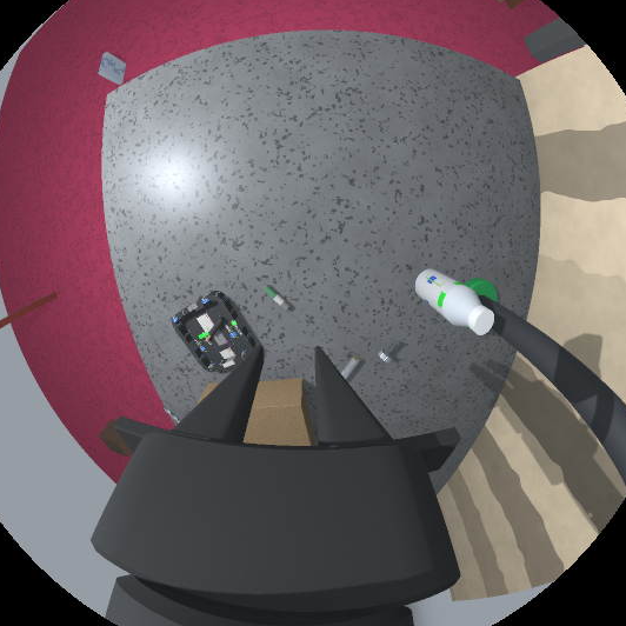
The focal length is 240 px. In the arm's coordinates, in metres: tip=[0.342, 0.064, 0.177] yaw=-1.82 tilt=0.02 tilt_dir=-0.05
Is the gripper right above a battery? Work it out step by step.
Battery: pixel (277, 297)
Where the gripper would land: (301, 265)
Offset right in the picture ≈ -0.035 m
Offset up in the picture ≈ -0.043 m
Picture right, in the arm's axes = (cos(yaw), sin(yaw)) = (cos(-1.82), sin(-1.82)) = (-0.247, -0.969)
Picture up, in the arm's axes = (-sin(yaw), cos(yaw)) = (0.969, -0.247)
Move = offset right · picture right + offset up · picture up = -0.035 · (-0.247, -0.969) + (-0.043) · (0.969, -0.247) = (-0.033, 0.045) m
Target = tip + move = (0.342, 0.064) + (-0.033, 0.045) = (0.309, 0.109) m
Length of the move = √((-0.033)² + 0.045²) = 0.056 m
Lined up (within 0.02 m)? 0.056 ≥ 0.02, so no
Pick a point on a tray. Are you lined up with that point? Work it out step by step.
Tray: pixel (222, 340)
Where the gripper would land: (301, 265)
Offset right in the picture ≈ -0.131 m
Offset up in the picture ≈ -0.120 m
Picture right, in the arm's axes = (cos(yaw), sin(yaw)) = (cos(-1.82), sin(-1.82)) = (-0.247, -0.969)
Picture up, in the arm's axes = (-sin(yaw), cos(yaw)) = (0.969, -0.247)
Move = offset right · picture right + offset up · picture up = -0.131 · (-0.247, -0.969) + (-0.120) · (0.969, -0.247) = (-0.084, 0.157) m
Target = tip + move = (0.342, 0.064) + (-0.084, 0.157) = (0.258, 0.221) m
Length of the move = √((-0.084)² + 0.157²) = 0.178 m
Lined up (within 0.02 m)? 0.178 ≥ 0.02, so no
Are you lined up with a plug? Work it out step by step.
Plug: pixel (215, 327)
Where the gripper would land: (301, 265)
Offset right in the picture ≈ -0.134 m
Offset up in the picture ≈ -0.092 m
Picture right, in the arm's axes = (cos(yaw), sin(yaw)) = (cos(-1.82), sin(-1.82)) = (-0.247, -0.969)
Picture up, in the arm's axes = (-sin(yaw), cos(yaw)) = (0.969, -0.247)
Move = offset right · picture right + offset up · picture up = -0.134 · (-0.247, -0.969) + (-0.092) · (0.969, -0.247) = (-0.056, 0.153) m
Target = tip + move = (0.342, 0.064) + (-0.056, 0.153) = (0.286, 0.217) m
Length of the move = √((-0.056)² + 0.153²) = 0.163 m
Lined up (within 0.02 m)? 0.163 ≥ 0.02, so no
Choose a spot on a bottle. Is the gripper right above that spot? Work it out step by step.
Bottle: pixel (454, 301)
Where the gripper would land: (301, 265)
Offset right in the picture ≈ 0.179 m
Offset up in the picture ≈ -0.016 m
Picture right, in the arm's axes = (cos(yaw), sin(yaw)) = (cos(-1.82), sin(-1.82)) = (-0.247, -0.969)
Picture up, in the arm's axes = (-sin(yaw), cos(yaw)) = (0.969, -0.247)
Move = offset right · picture right + offset up · picture up = 0.179 · (-0.247, -0.969) + (-0.016) · (0.969, -0.247) = (-0.060, -0.169) m
Target = tip + move = (0.342, 0.064) + (-0.060, -0.169) = (0.282, -0.105) m
Length of the move = √((-0.060)² + (-0.169)²) = 0.179 m
Lined up (within 0.02 m)? 0.179 ≥ 0.02, so no
